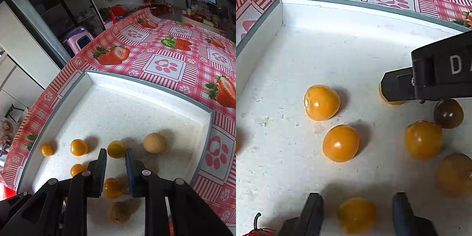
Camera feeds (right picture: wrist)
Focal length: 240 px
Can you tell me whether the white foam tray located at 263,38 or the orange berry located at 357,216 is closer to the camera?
orange berry
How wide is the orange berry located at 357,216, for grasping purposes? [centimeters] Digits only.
2.0
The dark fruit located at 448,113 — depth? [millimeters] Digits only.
157
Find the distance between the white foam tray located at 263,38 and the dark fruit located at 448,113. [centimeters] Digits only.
16.4
